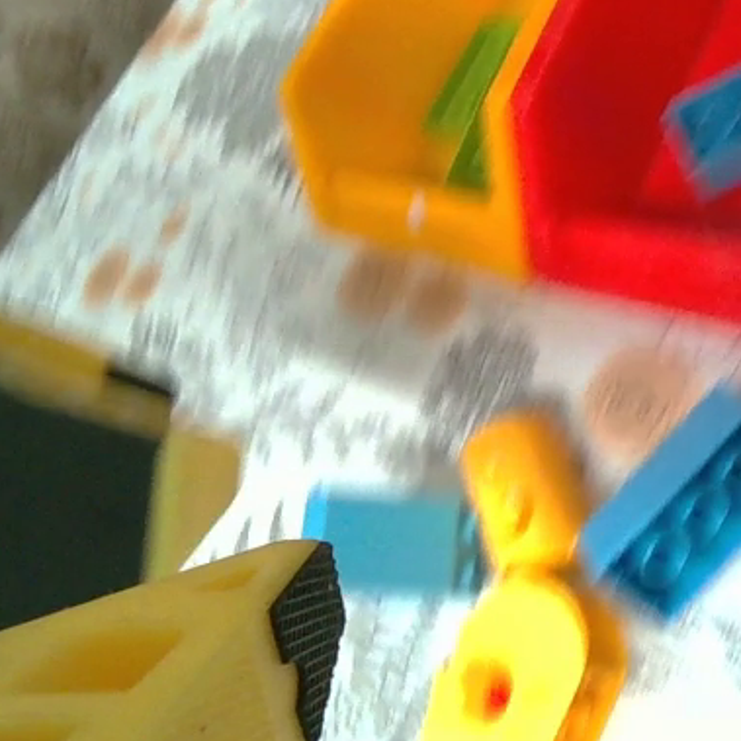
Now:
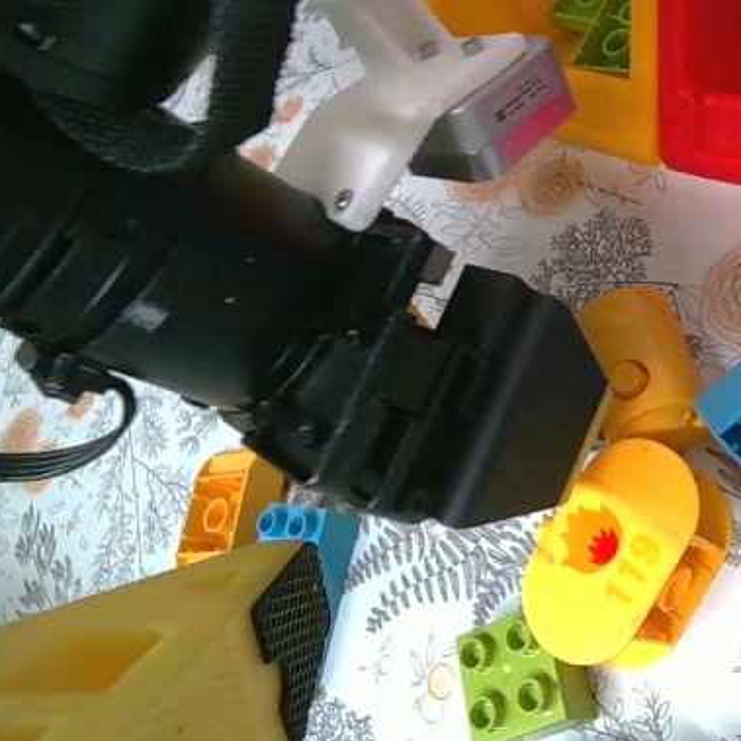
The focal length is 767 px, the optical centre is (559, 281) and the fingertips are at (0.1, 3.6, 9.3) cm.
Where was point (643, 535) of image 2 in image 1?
[537, 677]
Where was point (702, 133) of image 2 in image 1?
[566, 257]
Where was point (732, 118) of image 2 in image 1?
[591, 243]
